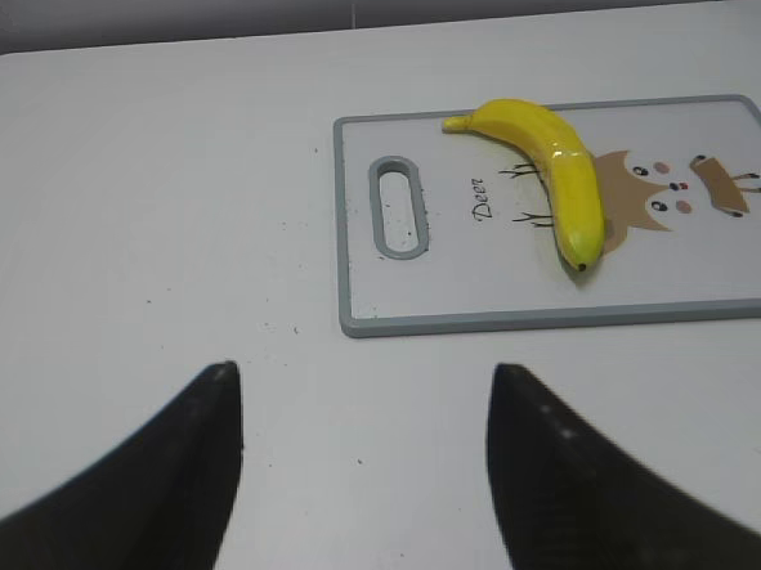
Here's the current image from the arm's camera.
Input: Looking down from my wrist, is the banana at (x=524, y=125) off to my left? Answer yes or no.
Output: No
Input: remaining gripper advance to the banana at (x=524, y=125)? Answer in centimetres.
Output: 39.3 centimetres
